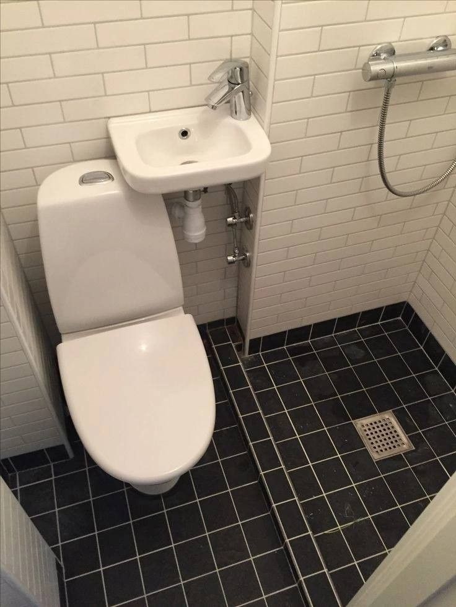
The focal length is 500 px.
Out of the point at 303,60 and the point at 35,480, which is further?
the point at 35,480

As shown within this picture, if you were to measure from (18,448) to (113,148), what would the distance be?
0.99 meters

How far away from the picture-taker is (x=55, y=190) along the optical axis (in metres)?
1.28

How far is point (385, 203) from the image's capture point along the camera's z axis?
1659 mm

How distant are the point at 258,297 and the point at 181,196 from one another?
1.52 ft

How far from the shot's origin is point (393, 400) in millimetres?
1854

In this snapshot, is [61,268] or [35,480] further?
[35,480]

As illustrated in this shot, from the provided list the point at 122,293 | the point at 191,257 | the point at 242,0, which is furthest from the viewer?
the point at 191,257

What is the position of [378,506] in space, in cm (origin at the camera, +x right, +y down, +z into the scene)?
(48, 64, 158)

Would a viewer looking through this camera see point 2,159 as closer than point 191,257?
Yes

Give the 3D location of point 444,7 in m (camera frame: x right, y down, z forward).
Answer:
(0.54, -0.74, 1.24)

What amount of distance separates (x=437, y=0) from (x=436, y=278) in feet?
3.12

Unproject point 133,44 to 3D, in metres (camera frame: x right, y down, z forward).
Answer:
(-0.23, -0.64, 1.24)

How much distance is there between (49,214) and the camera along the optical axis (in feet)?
4.14

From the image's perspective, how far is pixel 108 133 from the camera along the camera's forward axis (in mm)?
1373

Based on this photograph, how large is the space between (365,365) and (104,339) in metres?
1.04

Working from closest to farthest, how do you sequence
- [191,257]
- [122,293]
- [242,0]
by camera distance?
[242,0] < [122,293] < [191,257]

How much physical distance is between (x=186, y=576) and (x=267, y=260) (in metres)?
1.01

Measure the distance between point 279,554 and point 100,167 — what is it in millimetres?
1250

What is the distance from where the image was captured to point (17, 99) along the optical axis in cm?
123

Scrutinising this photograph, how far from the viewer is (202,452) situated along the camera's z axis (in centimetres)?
127

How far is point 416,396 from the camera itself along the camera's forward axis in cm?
186

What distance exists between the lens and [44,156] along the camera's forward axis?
135cm
